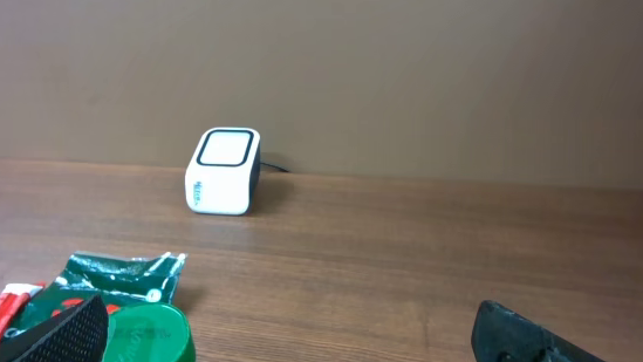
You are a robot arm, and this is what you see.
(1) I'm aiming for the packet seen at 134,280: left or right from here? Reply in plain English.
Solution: Left, that's it.
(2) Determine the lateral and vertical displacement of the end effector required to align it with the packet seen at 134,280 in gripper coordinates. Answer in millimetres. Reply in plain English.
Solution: Move the gripper 152 millimetres left and 169 millimetres down.
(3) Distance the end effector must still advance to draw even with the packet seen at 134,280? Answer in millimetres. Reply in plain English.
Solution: 218 millimetres forward.
